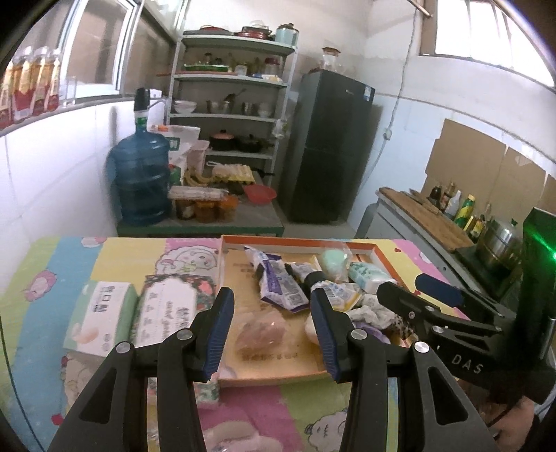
Is the gap between the camera and point 279,164 smaller than 1.2 m?
A: No
B: Yes
A
Is the gap between the camera and point 392,340 smaller than 0.12 m?
A: No
B: Yes
A
Is the gap between the camera and point 393,184 smaller than 0.7 m?
A: No
B: Yes
A
